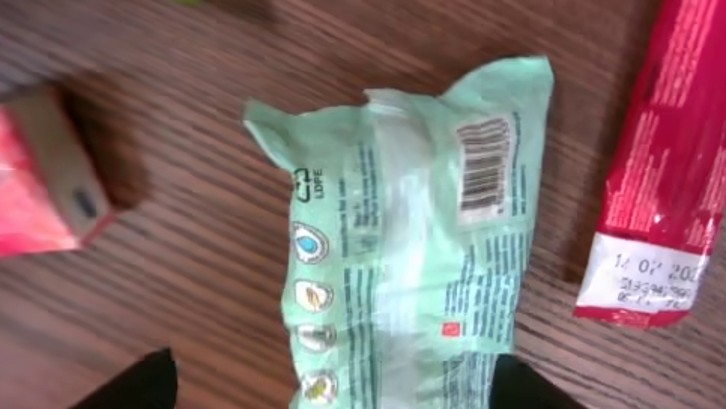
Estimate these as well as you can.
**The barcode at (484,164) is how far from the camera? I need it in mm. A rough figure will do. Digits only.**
134

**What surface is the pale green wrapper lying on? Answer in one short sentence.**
It is lying on a brown wood-grain surface.

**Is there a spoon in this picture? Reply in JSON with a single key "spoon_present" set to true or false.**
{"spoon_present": false}

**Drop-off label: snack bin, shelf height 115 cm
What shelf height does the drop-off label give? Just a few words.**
115 cm

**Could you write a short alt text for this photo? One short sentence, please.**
A crinkled mint-green packet lies between other packaged items on a brown wood-grain surface.

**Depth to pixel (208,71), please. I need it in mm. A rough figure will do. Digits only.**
156

